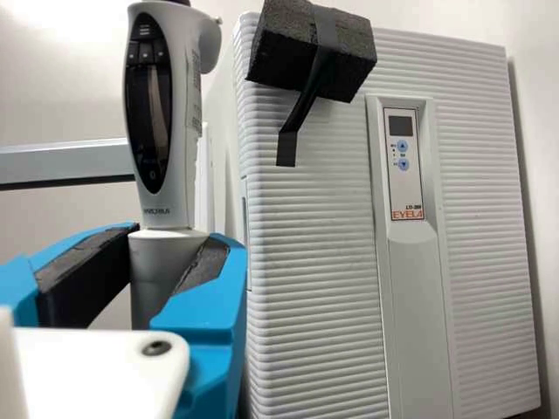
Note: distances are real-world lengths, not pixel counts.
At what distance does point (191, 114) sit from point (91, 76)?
118.5 centimetres

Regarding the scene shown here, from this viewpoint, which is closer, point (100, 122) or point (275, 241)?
point (275, 241)

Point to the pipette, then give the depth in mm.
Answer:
(162, 131), 120 mm

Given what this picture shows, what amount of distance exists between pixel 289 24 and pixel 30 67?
1.132 metres

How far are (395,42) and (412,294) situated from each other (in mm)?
273

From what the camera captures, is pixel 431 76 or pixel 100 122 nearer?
pixel 431 76

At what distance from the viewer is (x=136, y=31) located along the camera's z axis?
11.5 centimetres

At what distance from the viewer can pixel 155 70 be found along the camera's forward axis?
0.116m

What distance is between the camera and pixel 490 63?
0.468 meters

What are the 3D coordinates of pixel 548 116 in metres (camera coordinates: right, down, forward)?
(0.309, -0.108, 0.442)

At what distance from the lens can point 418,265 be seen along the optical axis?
0.395 metres

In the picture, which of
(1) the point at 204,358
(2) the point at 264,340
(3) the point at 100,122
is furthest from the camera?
(3) the point at 100,122

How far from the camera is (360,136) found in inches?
15.36

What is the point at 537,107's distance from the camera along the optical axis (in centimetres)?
45.6

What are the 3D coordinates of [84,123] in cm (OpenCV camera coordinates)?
(-56.5, -25.2, 111.6)

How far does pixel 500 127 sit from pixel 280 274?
0.328 metres

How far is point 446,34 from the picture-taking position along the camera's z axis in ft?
2.013

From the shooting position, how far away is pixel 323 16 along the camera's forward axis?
0.328 meters
